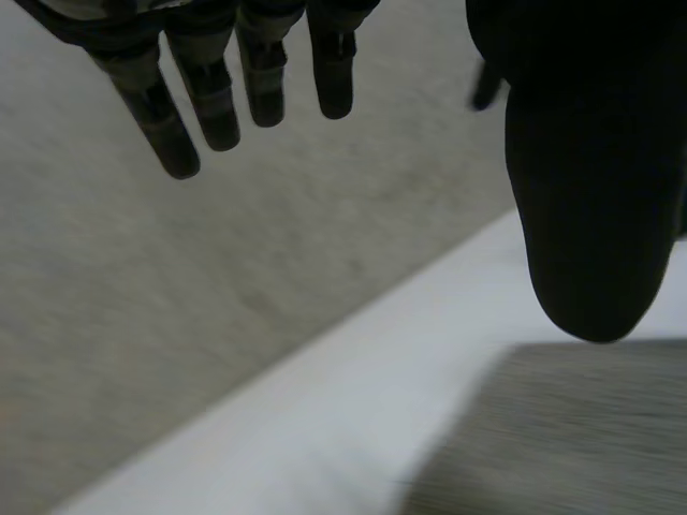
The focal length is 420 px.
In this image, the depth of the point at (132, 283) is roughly 0.589 m.
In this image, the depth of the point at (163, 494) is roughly 0.456 m.
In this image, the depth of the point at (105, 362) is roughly 0.571 m.
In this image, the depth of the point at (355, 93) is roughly 0.752 m.
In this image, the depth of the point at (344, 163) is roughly 0.736 m.
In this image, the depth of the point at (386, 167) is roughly 0.773 m.
